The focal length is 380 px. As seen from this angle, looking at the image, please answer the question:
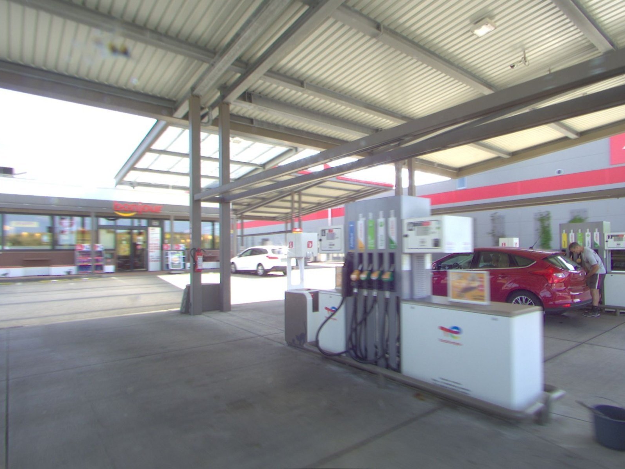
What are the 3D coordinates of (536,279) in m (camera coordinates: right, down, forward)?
(4.29, 0.82, 7.16)

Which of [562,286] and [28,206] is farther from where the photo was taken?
[28,206]

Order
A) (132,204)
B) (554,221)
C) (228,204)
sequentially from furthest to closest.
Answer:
(554,221) > (132,204) > (228,204)

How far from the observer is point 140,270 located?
2149 cm

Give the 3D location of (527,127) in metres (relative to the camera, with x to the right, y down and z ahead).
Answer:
(2.10, -1.00, 3.68)

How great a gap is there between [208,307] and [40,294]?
6964 millimetres

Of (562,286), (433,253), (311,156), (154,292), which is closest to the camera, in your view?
(433,253)

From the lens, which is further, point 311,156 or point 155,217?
point 155,217

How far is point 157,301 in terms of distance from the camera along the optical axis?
10.8m

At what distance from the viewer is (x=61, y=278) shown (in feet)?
57.9

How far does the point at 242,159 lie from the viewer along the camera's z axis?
1922 cm

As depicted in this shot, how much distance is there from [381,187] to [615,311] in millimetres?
23504

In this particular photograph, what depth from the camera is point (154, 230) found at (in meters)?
21.9

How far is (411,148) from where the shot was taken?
15.4ft

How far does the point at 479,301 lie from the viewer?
3678 mm

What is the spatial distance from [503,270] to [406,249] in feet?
15.1

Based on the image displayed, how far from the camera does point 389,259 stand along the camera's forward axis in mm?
4244

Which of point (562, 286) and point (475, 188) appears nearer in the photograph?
point (562, 286)

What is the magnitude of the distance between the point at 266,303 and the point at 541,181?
25.7 meters

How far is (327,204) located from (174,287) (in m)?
23.5

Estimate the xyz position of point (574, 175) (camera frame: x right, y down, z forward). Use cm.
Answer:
(1815, -390, 2593)

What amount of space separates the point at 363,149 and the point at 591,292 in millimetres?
6271

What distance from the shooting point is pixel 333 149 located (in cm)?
480
